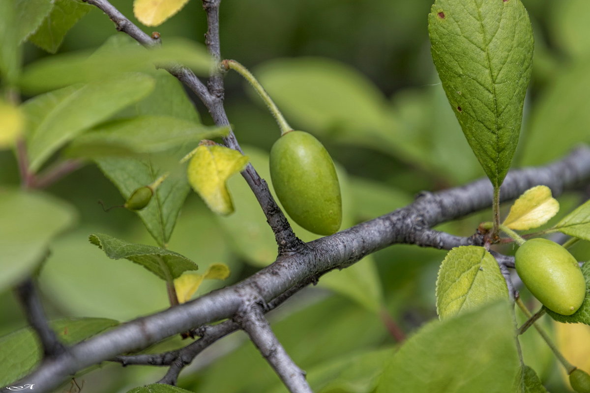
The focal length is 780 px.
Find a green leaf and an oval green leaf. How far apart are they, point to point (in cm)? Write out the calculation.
Green leaf: pixel (111, 64), depth ≈ 13.1 cm
Oval green leaf: pixel (144, 256), depth ≈ 17.5 cm
Gap in the image plane ≈ 3.6 cm
Depth gap = 17.5 - 13.1 = 4.4 cm
Total distance = √(gap in the image plane² + depth gap²) = √(3.6² + 4.4²) = 5.7 cm
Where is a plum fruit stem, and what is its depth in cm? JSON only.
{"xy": [259, 92], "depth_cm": 17.5}
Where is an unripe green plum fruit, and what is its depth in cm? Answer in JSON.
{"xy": [307, 182], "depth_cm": 16.8}
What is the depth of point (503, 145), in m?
0.174
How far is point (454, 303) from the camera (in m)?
0.161
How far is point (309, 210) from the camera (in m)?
0.170
